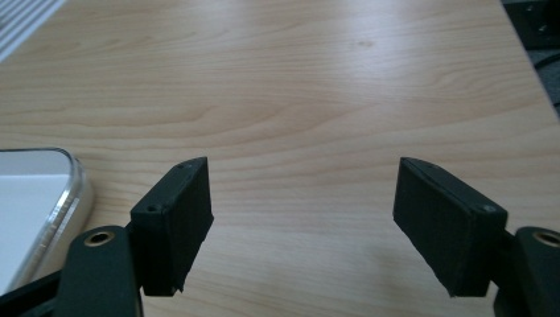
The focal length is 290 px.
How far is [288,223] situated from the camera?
14.3 cm

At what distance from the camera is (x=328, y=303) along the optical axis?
0.394 ft

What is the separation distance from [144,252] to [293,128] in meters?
0.123

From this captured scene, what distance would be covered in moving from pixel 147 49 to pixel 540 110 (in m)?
0.296

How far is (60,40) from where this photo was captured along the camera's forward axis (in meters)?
0.313

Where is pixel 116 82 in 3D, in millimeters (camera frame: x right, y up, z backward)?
(-139, 65, -243)

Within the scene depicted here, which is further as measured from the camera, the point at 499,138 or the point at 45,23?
the point at 45,23

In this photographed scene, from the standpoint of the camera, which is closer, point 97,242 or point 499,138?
point 97,242

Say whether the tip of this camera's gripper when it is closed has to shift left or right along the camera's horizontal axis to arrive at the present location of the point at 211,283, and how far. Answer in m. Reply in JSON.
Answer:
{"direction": "left", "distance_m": 0.040}

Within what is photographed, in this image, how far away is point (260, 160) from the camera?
6.63 inches

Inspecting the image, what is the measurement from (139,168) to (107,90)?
101 millimetres

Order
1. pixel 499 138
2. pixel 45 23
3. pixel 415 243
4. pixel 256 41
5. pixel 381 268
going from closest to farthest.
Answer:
pixel 415 243, pixel 381 268, pixel 499 138, pixel 256 41, pixel 45 23

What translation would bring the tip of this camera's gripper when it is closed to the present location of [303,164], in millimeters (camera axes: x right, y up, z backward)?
(4, 3, -49)

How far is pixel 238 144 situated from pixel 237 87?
5.4 cm

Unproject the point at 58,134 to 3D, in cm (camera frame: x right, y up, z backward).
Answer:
(-17.0, 1.9, -21.9)

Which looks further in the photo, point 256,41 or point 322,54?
point 256,41

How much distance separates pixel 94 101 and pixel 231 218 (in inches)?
6.76

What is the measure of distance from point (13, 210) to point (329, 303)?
194 mm

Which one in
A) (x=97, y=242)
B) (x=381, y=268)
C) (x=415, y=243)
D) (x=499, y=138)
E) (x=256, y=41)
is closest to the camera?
(x=97, y=242)

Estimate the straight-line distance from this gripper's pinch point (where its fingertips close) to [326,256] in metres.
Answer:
0.045

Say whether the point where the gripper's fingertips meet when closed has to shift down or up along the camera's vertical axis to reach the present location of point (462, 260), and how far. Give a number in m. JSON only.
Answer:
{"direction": "down", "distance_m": 0.018}

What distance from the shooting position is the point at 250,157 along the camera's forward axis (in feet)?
0.561

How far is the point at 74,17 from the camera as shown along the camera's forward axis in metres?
0.340

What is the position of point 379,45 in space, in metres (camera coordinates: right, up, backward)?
(0.072, 0.081, -0.206)

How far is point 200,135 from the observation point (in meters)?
0.189

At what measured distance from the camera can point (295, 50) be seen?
0.222 metres

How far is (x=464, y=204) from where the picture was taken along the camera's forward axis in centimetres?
6.8
